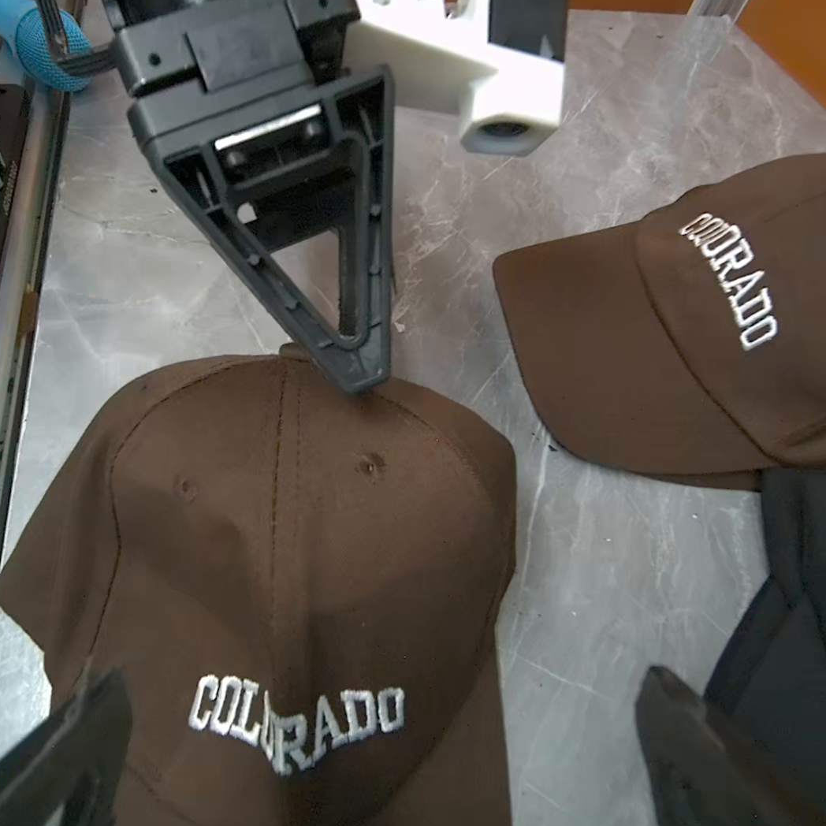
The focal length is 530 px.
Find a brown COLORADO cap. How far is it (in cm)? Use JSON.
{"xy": [264, 548], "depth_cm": 15.3}
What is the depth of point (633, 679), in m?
0.23
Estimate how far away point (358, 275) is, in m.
0.15
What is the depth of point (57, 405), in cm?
26.2
